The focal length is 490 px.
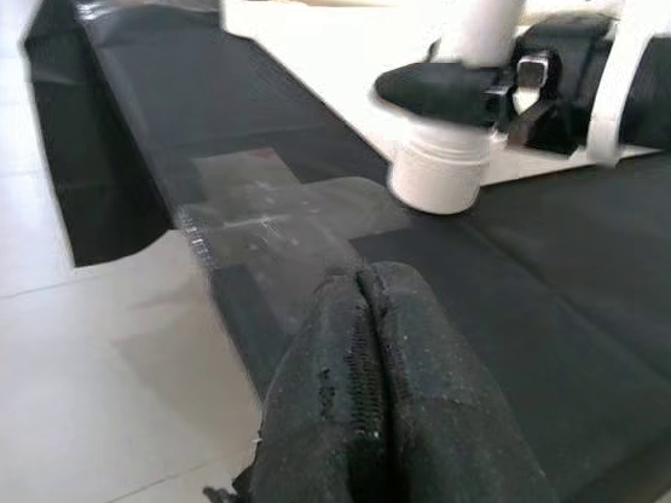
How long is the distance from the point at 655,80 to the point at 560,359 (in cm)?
11.7

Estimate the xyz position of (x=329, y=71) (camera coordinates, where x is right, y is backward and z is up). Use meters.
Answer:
(-0.004, -0.385, 0.141)

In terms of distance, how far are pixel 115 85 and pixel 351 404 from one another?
37.4 centimetres

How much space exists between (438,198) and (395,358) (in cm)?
21.3

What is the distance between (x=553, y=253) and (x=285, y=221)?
0.477 feet

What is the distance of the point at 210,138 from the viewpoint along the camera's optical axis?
31.7 centimetres

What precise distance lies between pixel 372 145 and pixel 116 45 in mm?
264

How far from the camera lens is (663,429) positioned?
193 mm

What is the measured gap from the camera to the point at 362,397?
0.063 meters

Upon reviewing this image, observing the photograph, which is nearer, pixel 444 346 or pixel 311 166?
pixel 444 346

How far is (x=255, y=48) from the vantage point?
0.463 meters

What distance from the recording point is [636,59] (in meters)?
0.188

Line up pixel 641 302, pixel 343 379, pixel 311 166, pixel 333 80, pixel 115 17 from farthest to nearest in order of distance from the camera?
pixel 115 17 > pixel 333 80 > pixel 311 166 > pixel 641 302 > pixel 343 379

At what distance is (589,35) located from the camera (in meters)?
0.197

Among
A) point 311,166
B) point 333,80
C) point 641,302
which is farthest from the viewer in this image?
point 333,80

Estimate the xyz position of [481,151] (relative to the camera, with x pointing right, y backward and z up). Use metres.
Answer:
(0.075, -0.252, 0.051)

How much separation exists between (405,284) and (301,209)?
0.191 m

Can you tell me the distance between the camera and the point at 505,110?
221 millimetres

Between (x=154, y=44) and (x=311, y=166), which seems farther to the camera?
(x=154, y=44)

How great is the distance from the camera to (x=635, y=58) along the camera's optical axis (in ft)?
0.616

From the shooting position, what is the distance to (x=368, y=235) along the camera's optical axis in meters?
0.257

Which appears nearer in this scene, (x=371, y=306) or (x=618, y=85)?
(x=371, y=306)

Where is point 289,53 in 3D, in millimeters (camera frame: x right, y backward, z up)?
(-39, -424, 172)
